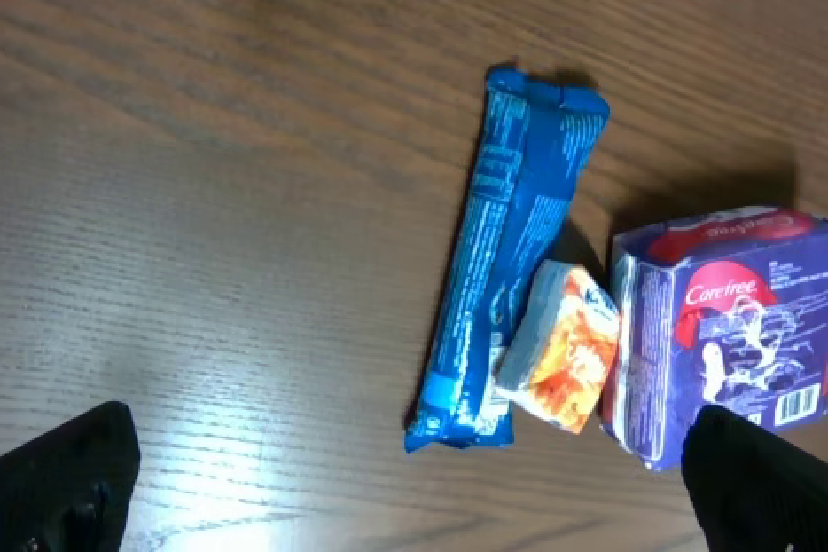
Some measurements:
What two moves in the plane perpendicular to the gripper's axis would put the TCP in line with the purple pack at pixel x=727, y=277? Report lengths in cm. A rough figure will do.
Shift 16 centimeters to the right and 7 centimeters down.
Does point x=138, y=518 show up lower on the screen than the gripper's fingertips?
Yes.
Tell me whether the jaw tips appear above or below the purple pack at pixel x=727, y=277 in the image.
The jaw tips appear below the purple pack at pixel x=727, y=277 in the image.
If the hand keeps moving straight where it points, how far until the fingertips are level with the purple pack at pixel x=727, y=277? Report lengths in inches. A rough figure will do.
Estimated 7 inches.
